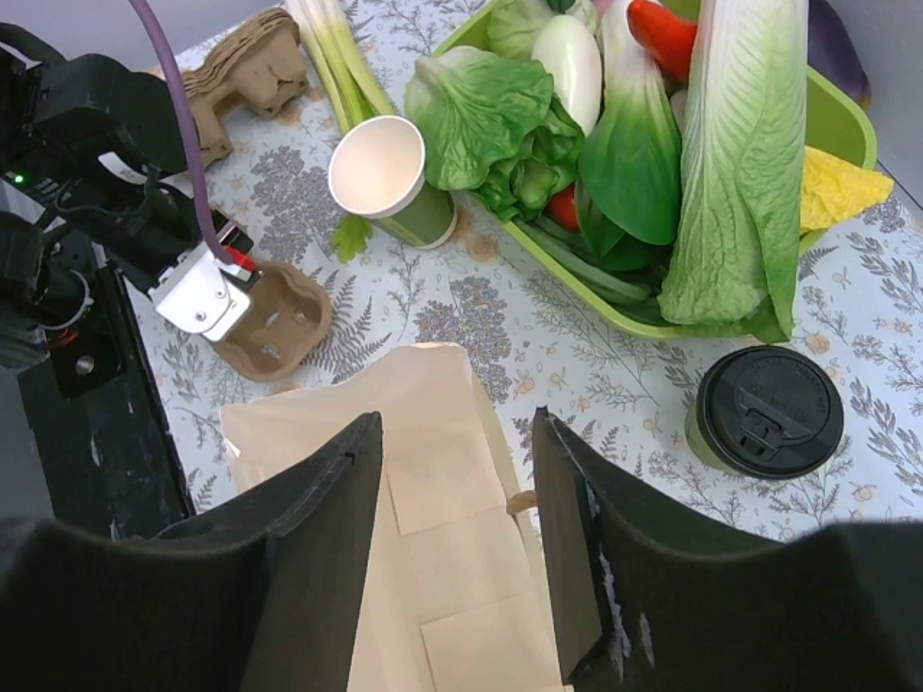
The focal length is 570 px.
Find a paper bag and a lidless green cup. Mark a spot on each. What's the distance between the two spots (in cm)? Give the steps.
Paper bag: pixel (456, 606), depth ≈ 46.6 cm
Lidless green cup: pixel (377, 176), depth ≈ 47.2 cm
Gap in the image plane ≈ 36.2 cm
Depth gap = 47.2 − 46.6 = 0.6 cm
Straight-line distance = √(gap in the image plane² + depth gap²) = √(36.2² + 0.6²) = 36.2 cm
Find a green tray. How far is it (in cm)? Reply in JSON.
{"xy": [841, 130], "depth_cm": 46.1}
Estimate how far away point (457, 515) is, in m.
0.48
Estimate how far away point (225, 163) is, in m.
0.62
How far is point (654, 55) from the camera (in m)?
0.44
